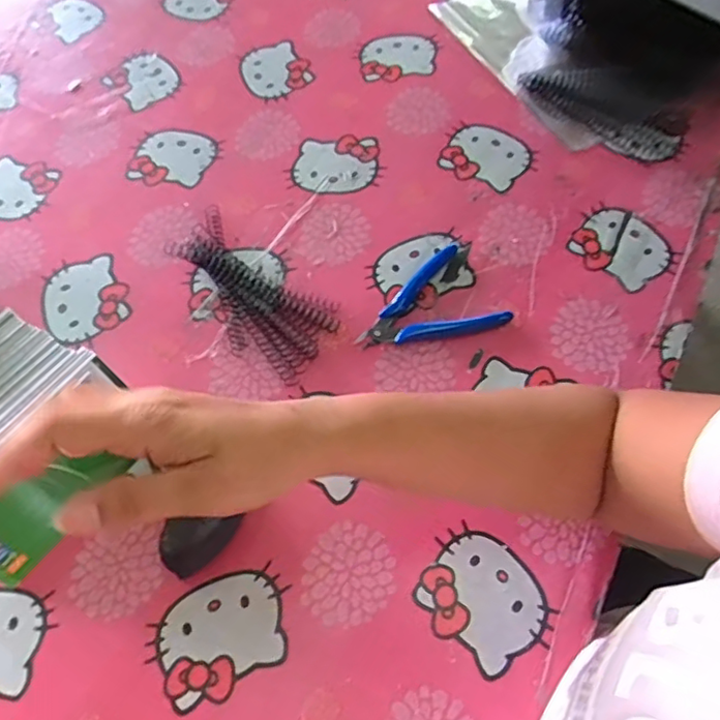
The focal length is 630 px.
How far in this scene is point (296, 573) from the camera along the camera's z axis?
425mm

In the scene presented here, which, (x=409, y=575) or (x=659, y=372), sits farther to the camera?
(x=659, y=372)

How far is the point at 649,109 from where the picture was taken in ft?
1.94

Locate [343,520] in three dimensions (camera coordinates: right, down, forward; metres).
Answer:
(-0.011, 0.113, 0.440)

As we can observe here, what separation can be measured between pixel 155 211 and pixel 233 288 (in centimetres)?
12.8

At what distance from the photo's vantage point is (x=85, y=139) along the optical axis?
62.9 cm

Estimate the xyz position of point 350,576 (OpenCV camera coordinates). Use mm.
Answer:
(-7, 147, 424)

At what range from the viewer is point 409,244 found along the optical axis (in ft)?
1.79

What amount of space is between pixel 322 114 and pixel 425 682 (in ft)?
1.67

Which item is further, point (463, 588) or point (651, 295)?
point (651, 295)

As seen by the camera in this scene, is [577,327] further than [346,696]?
Yes

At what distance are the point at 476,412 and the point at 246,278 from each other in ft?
0.86

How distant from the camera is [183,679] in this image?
0.40 metres

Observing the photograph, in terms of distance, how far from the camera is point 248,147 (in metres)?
0.61

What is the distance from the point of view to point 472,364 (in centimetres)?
49.2

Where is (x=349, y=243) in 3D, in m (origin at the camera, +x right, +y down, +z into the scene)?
(-0.010, -0.103, 0.554)

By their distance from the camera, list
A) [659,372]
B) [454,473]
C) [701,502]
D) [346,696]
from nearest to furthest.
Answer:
[701,502], [454,473], [346,696], [659,372]

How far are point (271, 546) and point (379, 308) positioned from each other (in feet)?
0.68

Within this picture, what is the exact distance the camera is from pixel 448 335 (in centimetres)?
50.0

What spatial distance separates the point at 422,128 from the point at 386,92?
0.197 feet

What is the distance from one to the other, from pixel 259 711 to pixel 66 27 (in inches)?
28.80

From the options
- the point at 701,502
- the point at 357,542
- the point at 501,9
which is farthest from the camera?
the point at 501,9

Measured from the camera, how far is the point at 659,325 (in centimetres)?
50.4
